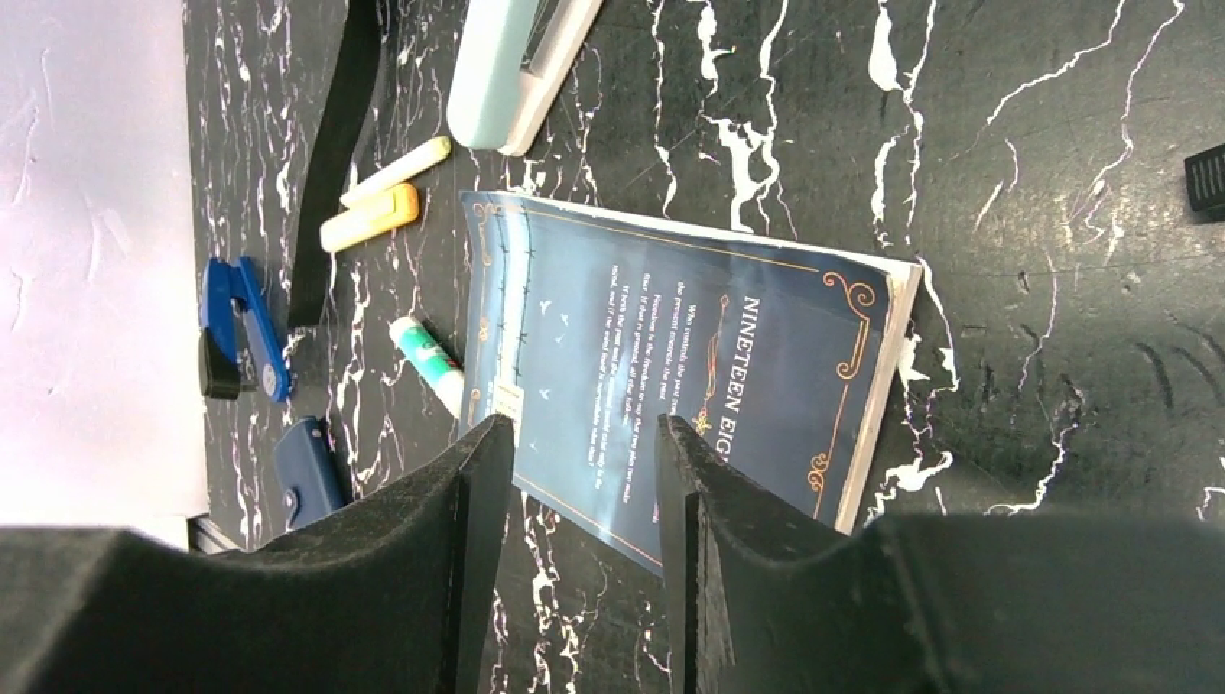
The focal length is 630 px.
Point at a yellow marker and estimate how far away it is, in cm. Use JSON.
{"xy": [389, 208], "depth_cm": 38.9}
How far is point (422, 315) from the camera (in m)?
0.40
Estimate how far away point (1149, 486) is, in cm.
16.7
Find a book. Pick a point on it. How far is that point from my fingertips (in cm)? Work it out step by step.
Where the fingertips would meet: at (580, 428), depth ≈ 14.9 cm
Book: at (645, 317), depth ≈ 25.0 cm
Ahead = object depth - fingertip depth = 25.0 - 14.9 = 10.1 cm
Right of the fingertips ≈ 2.0 cm
Down from the fingertips ≈ -3.2 cm
Distance = sqrt(ahead^2 + right^2 + down^2) = sqrt(10.1^2 + 2.0^2 + (-3.2)^2) = 10.8 cm
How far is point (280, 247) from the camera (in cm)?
54.3
